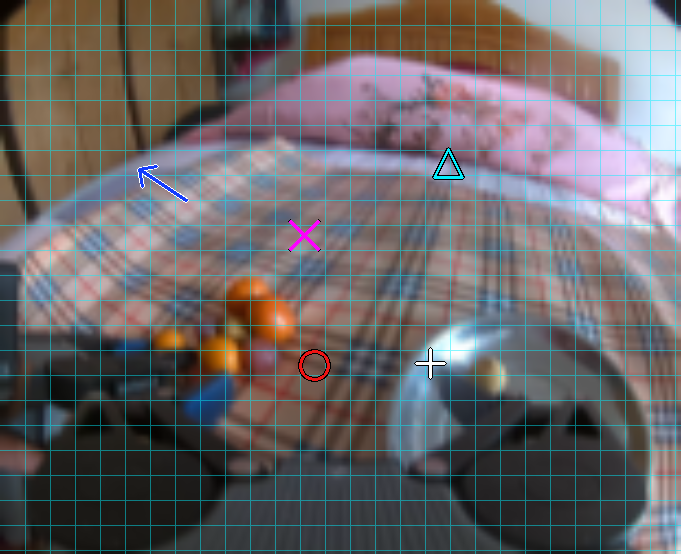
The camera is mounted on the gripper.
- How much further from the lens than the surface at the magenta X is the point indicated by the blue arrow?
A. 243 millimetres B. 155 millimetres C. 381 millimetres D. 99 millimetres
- C
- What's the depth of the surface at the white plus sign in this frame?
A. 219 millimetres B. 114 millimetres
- A
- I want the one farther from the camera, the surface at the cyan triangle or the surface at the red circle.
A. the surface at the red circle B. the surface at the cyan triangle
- B
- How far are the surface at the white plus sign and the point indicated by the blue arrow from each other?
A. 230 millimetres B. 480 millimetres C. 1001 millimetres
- C
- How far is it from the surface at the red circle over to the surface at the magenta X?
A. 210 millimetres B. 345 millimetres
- A
